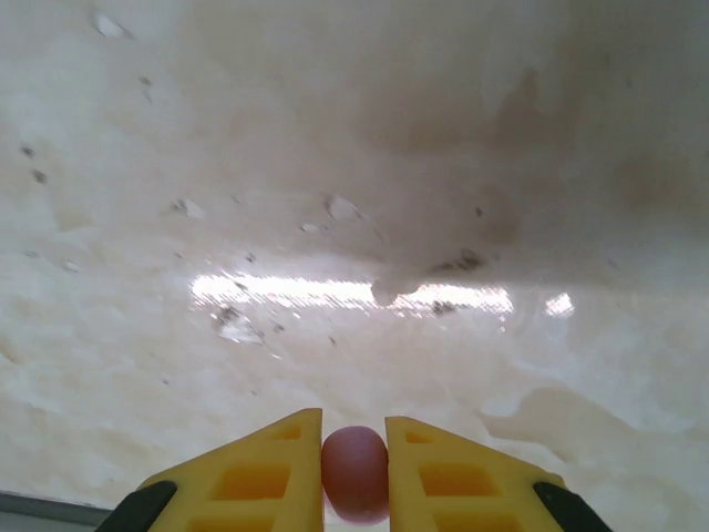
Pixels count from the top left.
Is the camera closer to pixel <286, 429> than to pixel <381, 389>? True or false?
True
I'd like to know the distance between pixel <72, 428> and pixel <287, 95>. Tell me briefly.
Straight-line distance, pixel <72, 428> to pixel <287, 95>: 16.8 cm.
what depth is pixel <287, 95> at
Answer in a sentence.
Pixel <287, 95> sits 11.8 cm from the camera.
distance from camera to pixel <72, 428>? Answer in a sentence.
In this image, the depth of pixel <72, 428> is roughly 18.5 cm.
